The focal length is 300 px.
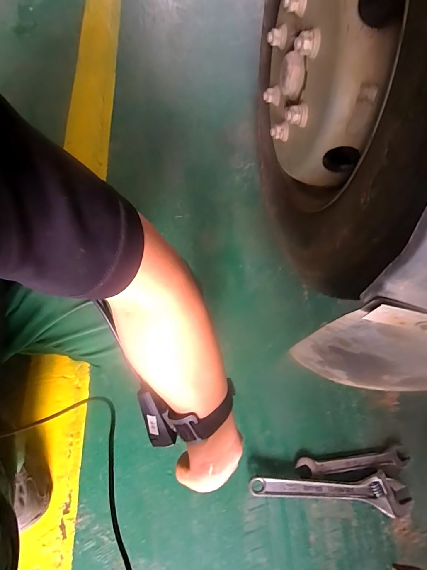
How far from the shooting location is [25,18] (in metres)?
0.984

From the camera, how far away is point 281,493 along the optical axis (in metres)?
0.538

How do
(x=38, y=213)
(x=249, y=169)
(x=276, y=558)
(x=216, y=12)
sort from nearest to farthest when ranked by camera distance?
(x=38, y=213)
(x=276, y=558)
(x=249, y=169)
(x=216, y=12)

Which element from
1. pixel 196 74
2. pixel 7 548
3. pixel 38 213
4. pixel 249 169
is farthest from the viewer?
pixel 196 74

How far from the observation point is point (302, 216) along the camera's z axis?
1.757 ft

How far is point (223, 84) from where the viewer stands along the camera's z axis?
924 millimetres

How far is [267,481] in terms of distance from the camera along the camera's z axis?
540 millimetres

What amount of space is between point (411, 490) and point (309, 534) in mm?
205

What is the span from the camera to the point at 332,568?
516 mm

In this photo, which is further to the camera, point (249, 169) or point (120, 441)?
point (249, 169)

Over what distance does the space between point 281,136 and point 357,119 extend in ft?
0.543

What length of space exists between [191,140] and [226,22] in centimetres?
52.2

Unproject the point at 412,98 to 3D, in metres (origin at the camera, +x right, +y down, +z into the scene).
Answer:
(0.163, -0.153, 0.247)

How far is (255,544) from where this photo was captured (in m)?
0.525

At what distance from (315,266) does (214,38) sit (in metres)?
0.927

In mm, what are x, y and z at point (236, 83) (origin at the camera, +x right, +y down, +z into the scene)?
(69, -618, 925)

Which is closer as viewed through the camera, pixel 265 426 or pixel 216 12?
pixel 265 426

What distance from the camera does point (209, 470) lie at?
1.038ft

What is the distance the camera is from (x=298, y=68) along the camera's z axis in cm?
42.7

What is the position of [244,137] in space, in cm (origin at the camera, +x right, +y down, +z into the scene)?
(8.6, -40.9, 83.5)

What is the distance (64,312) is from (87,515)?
434 millimetres

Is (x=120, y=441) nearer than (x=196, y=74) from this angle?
Yes

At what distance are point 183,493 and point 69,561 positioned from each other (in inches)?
8.52
